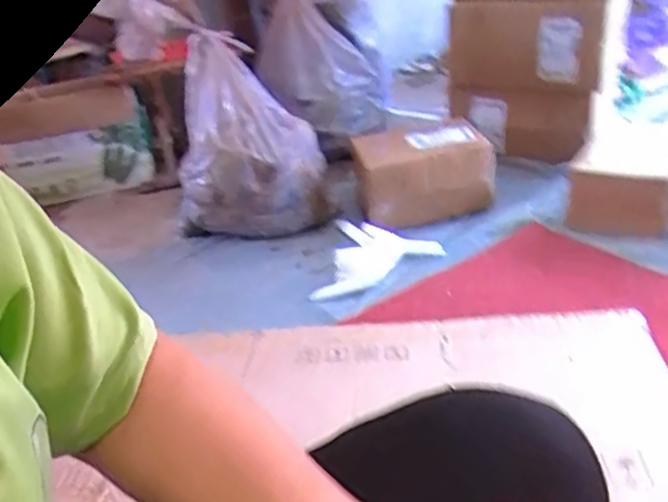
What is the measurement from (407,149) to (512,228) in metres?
0.311

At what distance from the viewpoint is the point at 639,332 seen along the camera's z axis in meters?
1.074

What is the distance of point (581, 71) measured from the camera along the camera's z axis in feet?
5.085

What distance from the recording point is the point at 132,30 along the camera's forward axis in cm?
135.5

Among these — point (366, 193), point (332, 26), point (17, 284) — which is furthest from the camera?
point (332, 26)

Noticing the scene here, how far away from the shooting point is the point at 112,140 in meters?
1.894

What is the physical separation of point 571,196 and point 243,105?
694 millimetres

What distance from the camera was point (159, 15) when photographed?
4.320 ft

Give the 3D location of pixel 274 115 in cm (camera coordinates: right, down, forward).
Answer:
(-12.6, -28.7, 148.8)

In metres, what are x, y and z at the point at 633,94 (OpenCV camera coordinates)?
(0.851, -0.445, 1.996)

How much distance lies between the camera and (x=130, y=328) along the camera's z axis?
37.6 centimetres

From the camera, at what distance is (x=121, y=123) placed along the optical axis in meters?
1.885

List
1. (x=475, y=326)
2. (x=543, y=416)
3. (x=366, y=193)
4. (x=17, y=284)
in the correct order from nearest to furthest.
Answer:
(x=17, y=284) → (x=543, y=416) → (x=475, y=326) → (x=366, y=193)

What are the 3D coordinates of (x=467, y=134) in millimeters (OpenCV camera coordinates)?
(292, -254, 1537)

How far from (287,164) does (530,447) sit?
3.747ft

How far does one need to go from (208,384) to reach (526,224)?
1085 millimetres

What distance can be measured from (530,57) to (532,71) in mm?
32

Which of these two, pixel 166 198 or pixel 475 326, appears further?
pixel 166 198

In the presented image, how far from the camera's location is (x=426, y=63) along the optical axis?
244.4cm

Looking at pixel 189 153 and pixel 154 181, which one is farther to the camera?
pixel 154 181

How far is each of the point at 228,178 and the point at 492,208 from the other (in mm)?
545

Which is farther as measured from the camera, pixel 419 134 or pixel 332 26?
pixel 332 26

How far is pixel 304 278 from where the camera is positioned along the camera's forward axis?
140.5 centimetres
